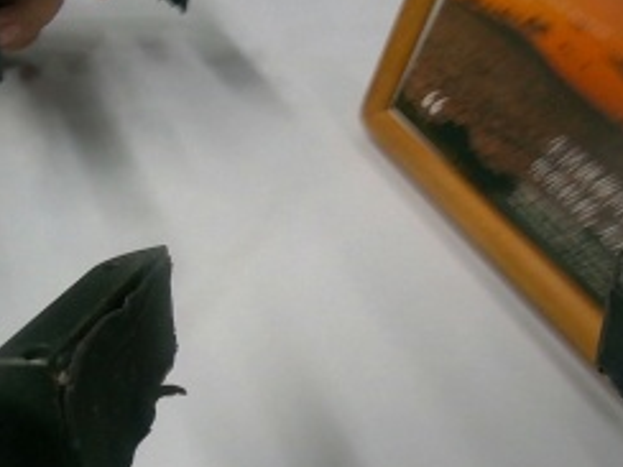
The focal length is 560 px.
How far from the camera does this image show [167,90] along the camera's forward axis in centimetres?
30.0

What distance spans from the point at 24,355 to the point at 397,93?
0.21 metres

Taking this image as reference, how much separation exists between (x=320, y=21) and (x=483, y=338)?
0.23 m

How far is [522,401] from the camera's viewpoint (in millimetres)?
175

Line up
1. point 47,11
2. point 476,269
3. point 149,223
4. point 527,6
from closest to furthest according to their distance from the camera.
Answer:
point 527,6 < point 476,269 < point 149,223 < point 47,11

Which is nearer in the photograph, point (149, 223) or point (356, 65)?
point (149, 223)

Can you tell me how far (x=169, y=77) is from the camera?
30.8 cm

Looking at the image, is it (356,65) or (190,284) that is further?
(356,65)

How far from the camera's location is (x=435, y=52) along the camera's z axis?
22.2 cm

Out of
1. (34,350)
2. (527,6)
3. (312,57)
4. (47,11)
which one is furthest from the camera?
(312,57)

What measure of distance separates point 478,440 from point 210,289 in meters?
0.11

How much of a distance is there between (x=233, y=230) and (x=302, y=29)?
0.16 metres

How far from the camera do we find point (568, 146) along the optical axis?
7.01 inches

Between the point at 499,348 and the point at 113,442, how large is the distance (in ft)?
0.48

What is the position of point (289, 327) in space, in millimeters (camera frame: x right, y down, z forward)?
(-8, 34, 199)

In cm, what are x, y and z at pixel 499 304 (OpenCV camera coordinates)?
(6.9, 2.6, 19.9)

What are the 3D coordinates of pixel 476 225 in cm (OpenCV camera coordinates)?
(6.2, -0.3, 20.6)

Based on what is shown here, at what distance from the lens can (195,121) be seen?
11.07 inches

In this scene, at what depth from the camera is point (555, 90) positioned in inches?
7.12

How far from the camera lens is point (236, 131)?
274 mm

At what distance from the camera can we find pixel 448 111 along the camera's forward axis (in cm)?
21.8

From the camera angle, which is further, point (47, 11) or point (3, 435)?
point (47, 11)

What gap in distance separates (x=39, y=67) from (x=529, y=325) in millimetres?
293
